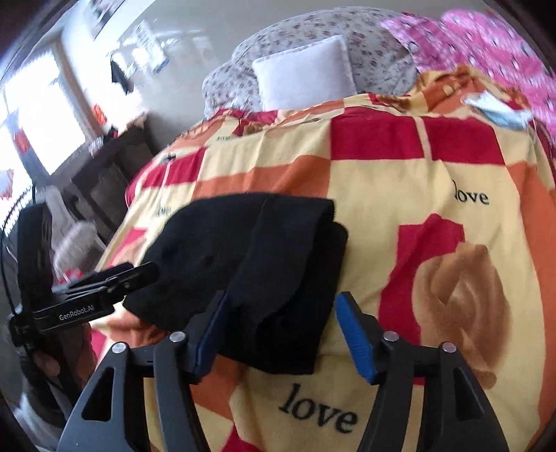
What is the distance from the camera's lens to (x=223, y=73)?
81.2cm

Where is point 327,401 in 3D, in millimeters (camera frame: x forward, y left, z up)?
(111, -31, -109)

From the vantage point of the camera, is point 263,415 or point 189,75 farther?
point 189,75

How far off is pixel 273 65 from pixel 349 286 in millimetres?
879

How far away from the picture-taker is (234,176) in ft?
1.012

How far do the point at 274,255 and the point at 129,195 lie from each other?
81.3 cm

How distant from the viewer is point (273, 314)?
122 millimetres

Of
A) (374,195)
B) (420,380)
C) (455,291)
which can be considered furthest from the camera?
(374,195)

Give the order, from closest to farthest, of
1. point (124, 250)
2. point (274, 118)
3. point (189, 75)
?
point (124, 250) < point (274, 118) < point (189, 75)

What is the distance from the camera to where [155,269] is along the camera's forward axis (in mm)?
168

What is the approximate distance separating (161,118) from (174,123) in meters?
0.155

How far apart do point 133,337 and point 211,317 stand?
19.3 cm

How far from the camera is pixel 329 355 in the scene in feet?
0.431

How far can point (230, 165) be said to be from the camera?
32.1cm

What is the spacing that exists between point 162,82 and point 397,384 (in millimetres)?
1938

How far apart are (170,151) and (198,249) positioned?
78.2 centimetres

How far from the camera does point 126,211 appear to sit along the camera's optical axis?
2.103 metres

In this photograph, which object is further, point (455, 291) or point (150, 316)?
point (150, 316)

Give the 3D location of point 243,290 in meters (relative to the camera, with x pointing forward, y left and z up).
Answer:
(0.139, 0.026, -0.034)

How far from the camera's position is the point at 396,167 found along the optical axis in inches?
8.64

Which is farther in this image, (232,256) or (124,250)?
(124,250)

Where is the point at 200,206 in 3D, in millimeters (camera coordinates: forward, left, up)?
(214, 87, 35)

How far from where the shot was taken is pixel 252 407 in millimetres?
118
